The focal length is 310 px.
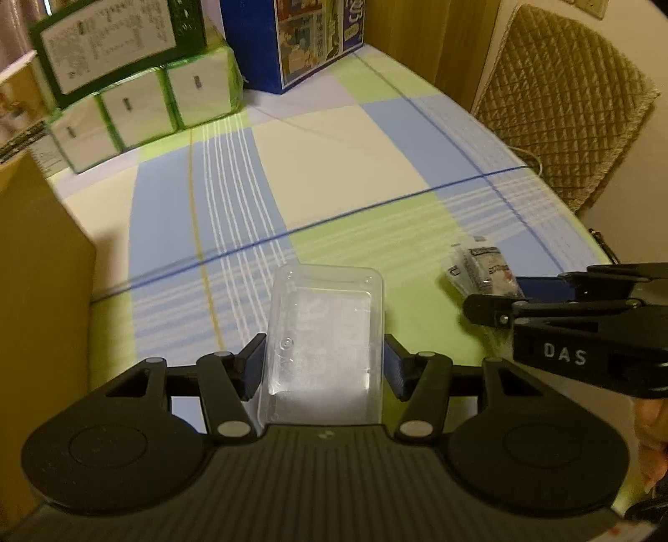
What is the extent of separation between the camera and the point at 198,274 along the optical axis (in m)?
0.237

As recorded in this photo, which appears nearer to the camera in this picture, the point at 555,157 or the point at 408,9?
the point at 408,9

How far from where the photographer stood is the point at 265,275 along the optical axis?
0.238 m

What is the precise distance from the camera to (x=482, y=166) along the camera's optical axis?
317mm

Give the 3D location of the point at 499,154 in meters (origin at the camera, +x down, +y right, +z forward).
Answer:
(-0.138, 0.219, 0.331)

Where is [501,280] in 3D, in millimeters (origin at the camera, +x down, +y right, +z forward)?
(11, 116, 183)

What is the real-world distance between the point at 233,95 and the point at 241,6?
0.427 feet

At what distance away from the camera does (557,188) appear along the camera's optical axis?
0.605 meters

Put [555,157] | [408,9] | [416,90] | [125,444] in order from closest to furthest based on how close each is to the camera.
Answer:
[125,444] < [416,90] < [408,9] < [555,157]

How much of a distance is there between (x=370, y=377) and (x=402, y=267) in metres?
0.129

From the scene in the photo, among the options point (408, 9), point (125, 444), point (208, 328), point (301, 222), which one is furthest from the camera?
point (408, 9)

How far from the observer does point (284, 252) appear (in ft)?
0.821

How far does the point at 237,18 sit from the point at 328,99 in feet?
0.577

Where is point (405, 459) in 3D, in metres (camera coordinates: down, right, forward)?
(0.038, 0.015, 0.051)

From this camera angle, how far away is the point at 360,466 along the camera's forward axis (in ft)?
0.163

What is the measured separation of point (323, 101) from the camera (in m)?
0.381

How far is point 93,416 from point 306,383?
9.0cm

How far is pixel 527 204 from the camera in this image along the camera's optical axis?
287 mm

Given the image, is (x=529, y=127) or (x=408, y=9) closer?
(x=408, y=9)

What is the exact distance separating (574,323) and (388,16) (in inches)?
27.98

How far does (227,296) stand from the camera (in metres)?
0.228

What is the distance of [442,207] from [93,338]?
1.099ft

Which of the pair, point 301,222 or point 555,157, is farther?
point 555,157
